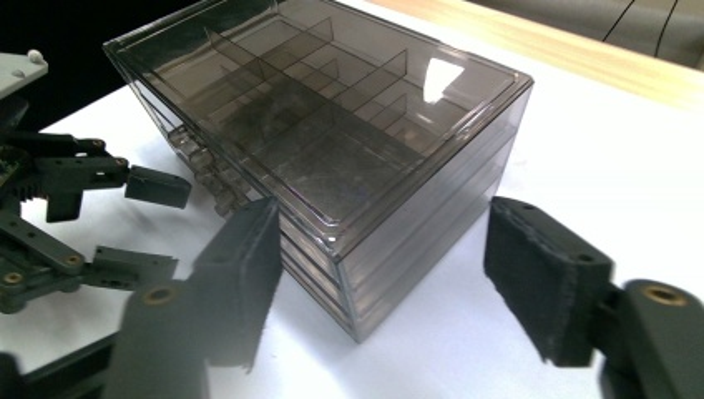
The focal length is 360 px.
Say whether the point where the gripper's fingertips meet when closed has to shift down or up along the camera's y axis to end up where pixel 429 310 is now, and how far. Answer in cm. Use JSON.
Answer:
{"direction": "down", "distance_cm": 5.9}

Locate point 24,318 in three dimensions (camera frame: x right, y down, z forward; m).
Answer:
(-0.219, 0.080, 0.240)

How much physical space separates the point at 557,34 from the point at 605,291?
1.403ft

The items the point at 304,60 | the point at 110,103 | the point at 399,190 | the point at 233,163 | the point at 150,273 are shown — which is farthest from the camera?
the point at 110,103

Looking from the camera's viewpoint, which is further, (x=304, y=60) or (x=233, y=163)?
(x=304, y=60)

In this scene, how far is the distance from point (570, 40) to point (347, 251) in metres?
0.404

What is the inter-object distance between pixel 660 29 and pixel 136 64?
1.525 m

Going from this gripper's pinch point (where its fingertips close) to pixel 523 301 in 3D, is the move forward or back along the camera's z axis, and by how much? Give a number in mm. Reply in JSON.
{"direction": "back", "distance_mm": 30}

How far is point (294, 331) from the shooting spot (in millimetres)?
213

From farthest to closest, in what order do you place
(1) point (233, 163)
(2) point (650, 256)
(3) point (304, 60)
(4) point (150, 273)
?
(3) point (304, 60), (2) point (650, 256), (4) point (150, 273), (1) point (233, 163)

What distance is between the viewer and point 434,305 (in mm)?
213

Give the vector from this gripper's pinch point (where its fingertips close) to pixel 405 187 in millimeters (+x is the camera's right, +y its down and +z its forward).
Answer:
(12, -11, 28)

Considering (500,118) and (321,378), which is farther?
(321,378)

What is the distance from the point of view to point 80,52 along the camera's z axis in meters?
0.570

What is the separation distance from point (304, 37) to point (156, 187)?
5.84 inches

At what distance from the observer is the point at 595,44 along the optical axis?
37.9 centimetres

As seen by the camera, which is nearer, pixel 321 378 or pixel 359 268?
pixel 359 268

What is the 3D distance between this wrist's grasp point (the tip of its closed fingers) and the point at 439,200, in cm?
6.2

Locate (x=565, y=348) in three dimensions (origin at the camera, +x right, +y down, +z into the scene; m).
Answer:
(0.043, 0.030, 0.073)

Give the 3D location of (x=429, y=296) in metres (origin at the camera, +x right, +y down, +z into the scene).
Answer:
(0.047, 0.059, 0.216)

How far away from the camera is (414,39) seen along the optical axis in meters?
0.214

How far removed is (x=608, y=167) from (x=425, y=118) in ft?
0.461

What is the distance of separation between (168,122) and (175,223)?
0.083m

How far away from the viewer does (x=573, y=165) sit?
0.262 meters

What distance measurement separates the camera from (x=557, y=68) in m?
0.332

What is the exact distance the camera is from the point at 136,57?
0.778ft

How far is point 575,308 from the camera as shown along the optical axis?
2.72 inches
